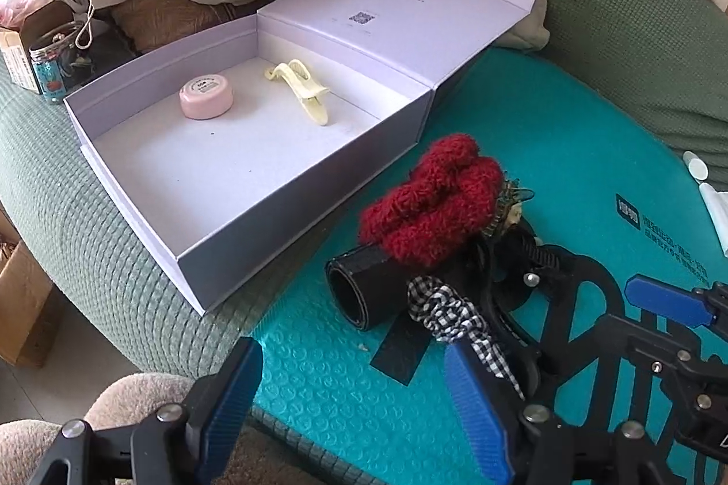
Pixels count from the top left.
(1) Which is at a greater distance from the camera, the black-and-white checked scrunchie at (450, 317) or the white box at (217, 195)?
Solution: white box
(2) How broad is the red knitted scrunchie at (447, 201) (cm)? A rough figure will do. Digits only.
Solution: 4
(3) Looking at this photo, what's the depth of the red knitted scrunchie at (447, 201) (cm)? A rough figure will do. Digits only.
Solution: 19
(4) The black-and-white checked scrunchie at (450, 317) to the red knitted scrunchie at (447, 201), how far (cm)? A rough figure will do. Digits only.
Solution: 6
